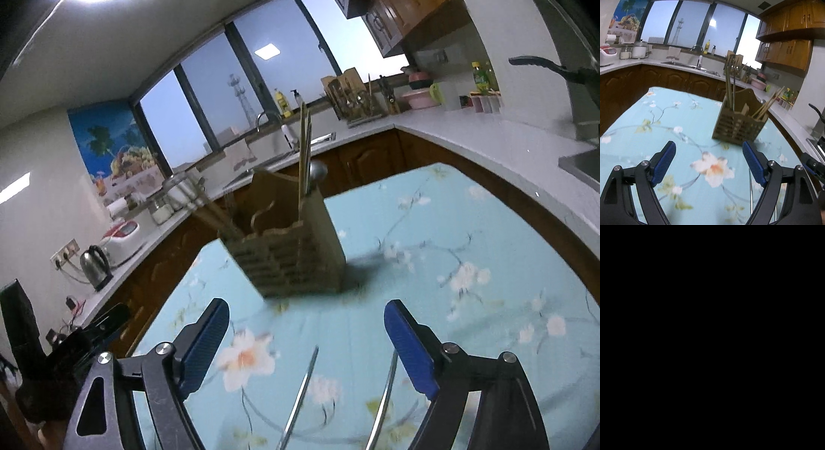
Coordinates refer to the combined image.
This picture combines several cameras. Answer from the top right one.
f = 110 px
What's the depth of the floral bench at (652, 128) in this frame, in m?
~0.295 m
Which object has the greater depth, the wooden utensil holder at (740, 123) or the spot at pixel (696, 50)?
The spot at pixel (696, 50)
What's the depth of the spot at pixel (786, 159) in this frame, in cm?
~34.6 cm
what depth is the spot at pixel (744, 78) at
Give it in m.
~1.663 m
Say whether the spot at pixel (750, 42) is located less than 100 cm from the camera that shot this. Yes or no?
No
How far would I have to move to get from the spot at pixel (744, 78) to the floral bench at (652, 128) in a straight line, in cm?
~166.6 cm
